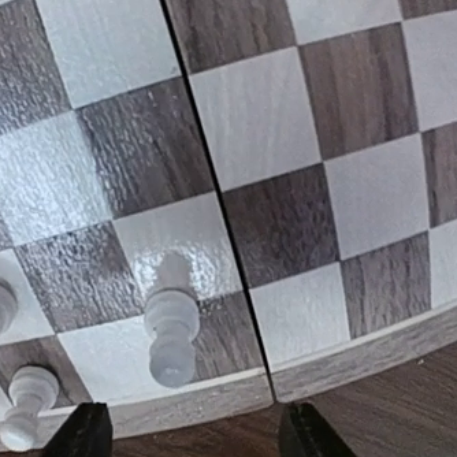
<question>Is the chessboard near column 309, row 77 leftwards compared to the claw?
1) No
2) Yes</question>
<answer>1</answer>
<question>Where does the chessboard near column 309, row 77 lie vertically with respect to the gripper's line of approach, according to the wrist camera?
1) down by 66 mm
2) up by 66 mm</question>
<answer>2</answer>
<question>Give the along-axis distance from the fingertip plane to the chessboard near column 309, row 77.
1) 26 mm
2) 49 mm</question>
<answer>2</answer>
